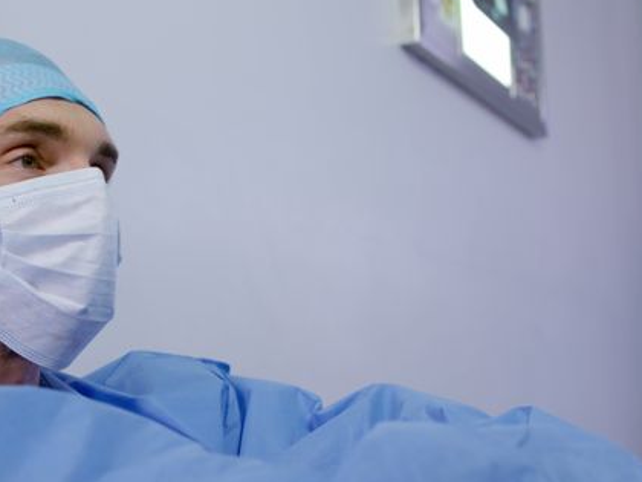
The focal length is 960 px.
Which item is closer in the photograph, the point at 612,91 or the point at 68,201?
the point at 68,201

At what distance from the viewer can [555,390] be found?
213 cm

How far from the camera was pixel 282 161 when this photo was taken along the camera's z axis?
1.29 metres

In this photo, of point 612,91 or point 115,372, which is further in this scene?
point 612,91

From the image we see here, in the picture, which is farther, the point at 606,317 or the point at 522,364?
the point at 606,317

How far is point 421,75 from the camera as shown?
1.69 m

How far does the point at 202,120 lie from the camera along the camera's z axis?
3.85 ft

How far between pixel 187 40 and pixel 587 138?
1.69 meters

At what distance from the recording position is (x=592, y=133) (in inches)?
105

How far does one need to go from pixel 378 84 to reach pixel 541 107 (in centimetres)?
76

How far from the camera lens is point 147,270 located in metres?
1.08

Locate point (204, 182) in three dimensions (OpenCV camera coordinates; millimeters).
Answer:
(-143, -71, 1164)

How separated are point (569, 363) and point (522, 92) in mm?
641

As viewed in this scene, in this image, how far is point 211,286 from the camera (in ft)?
3.81

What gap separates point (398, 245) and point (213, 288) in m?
0.46

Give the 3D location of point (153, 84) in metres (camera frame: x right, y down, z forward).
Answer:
(-0.20, -0.18, 1.12)

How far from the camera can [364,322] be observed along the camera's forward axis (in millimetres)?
1436

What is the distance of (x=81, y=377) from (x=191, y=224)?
232mm

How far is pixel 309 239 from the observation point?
133cm

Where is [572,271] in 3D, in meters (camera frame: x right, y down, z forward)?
(0.60, 0.07, 2.32)

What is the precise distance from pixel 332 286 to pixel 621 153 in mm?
1828

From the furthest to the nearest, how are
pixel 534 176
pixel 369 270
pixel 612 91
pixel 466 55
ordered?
pixel 612 91 → pixel 534 176 → pixel 466 55 → pixel 369 270

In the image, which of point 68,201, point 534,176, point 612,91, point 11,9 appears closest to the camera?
point 68,201
